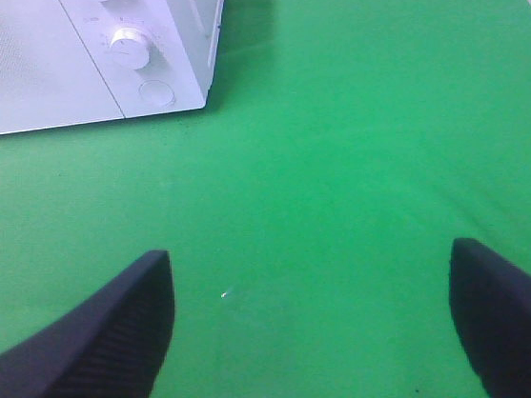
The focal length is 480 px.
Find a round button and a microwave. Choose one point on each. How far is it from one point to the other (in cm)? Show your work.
Round button: pixel (154, 92), depth ≈ 50.6 cm
Microwave: pixel (110, 22), depth ≈ 44.4 cm
Difference in the image plane ≈ 6.1 cm
Depth difference = 50.6 - 44.4 = 6.2 cm
Total distance = sqrt(difference in the image plane^2 + depth difference^2) = sqrt(6.1^2 + 6.2^2) = 8.7 cm
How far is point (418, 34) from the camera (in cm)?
60.4
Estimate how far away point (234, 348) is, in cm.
35.6
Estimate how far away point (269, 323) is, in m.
0.365
